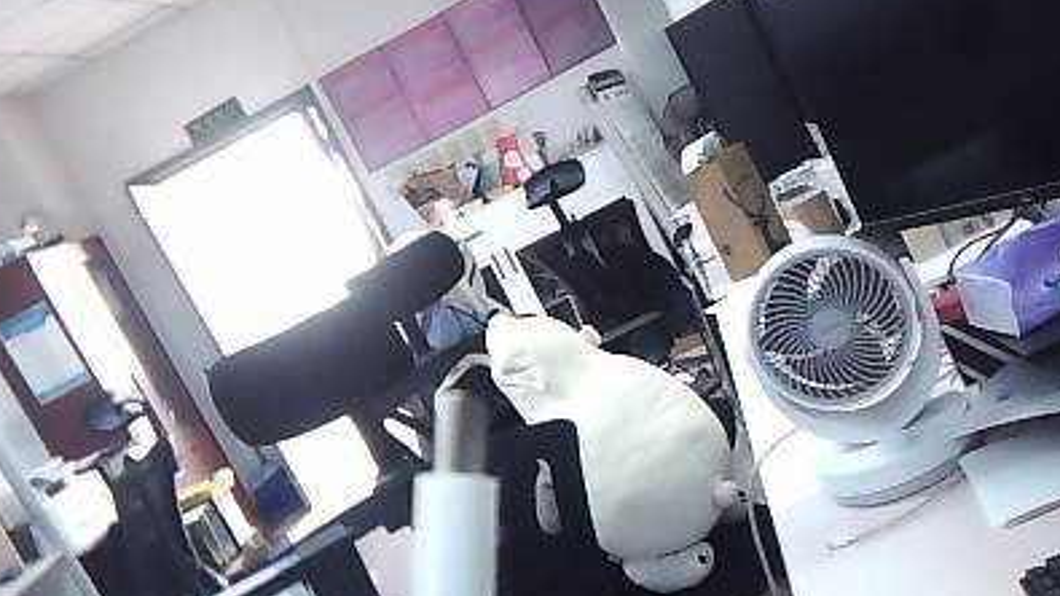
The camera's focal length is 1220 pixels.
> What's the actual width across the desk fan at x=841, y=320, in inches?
The desk fan at x=841, y=320: about 8.2 in.
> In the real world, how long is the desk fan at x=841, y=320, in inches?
It's 12.6 in long.
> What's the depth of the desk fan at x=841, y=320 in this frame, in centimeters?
About 144.7 cm from the camera.
